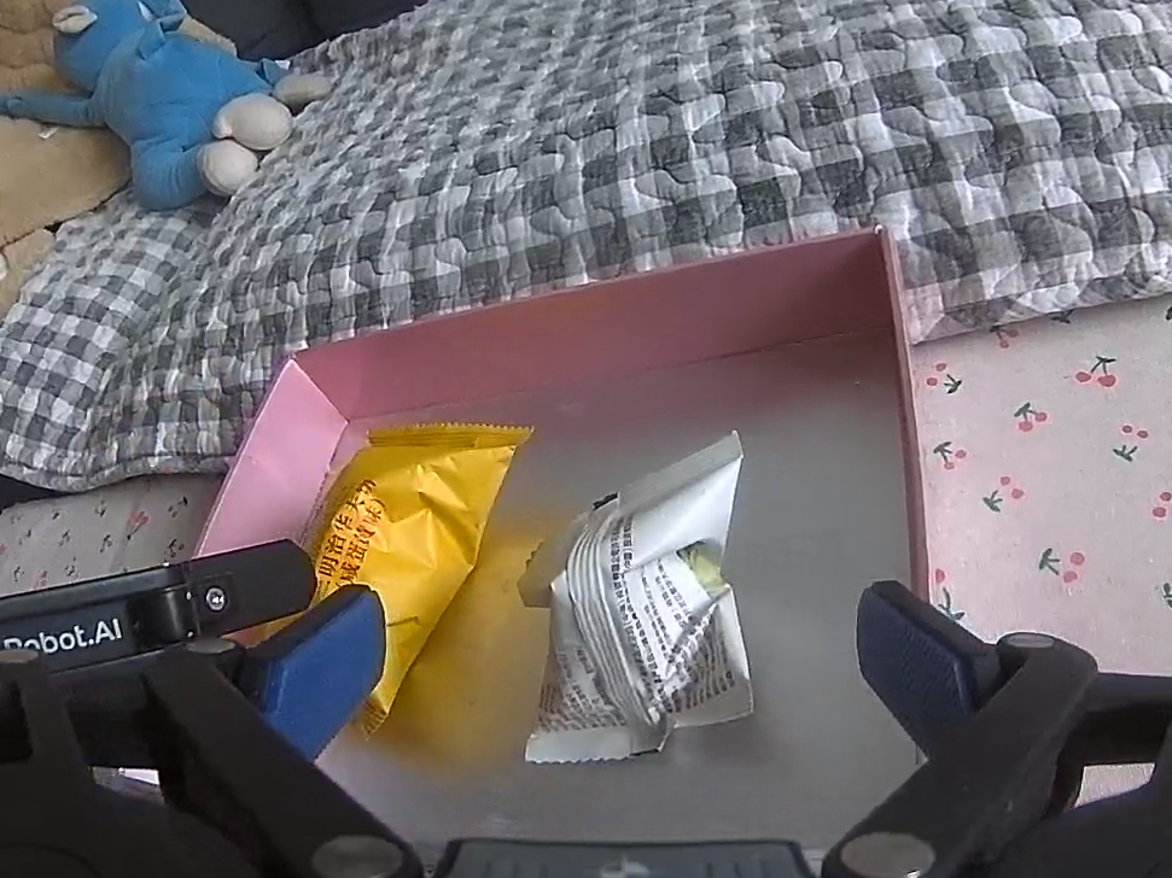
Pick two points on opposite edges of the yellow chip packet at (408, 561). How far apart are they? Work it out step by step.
Actual size ≈ 5.2 cm
Edge pixels: (320, 517), (460, 587)
Size in the image = √((460 - 320)² + (587 - 517)²) = 157 px
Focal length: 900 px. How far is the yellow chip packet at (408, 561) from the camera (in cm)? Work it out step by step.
Depth = focal length · actual size / size in the image = 900 · 5.2 / 157 = 29.8 cm
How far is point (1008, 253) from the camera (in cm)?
28.9
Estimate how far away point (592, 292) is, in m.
0.32
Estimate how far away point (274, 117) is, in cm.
62.5
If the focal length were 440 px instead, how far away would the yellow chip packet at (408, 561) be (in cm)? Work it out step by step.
Depth = focal length · actual size / size in the image = 440 · 5.2 / 157 = 14.6 cm
